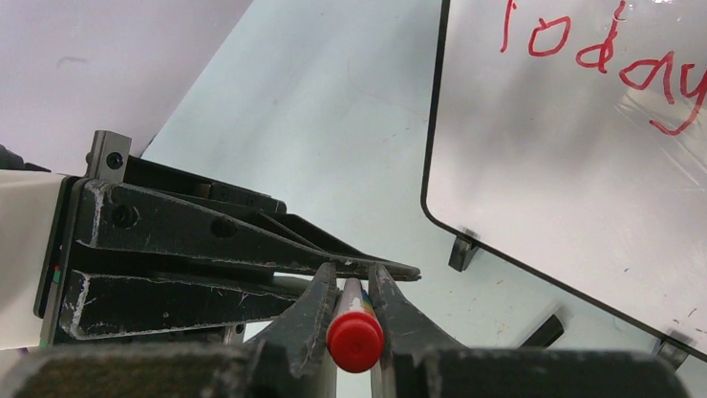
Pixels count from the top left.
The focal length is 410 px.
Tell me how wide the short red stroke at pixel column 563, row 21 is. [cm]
Probably around 1.9 centimetres.
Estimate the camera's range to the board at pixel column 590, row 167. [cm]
I'd say 24.4 centimetres.
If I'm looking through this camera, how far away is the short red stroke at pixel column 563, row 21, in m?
It's 0.217 metres away.
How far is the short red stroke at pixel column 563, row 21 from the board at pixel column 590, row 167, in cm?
About 8.5 centimetres.
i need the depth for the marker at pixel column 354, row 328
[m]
About 0.080 metres.
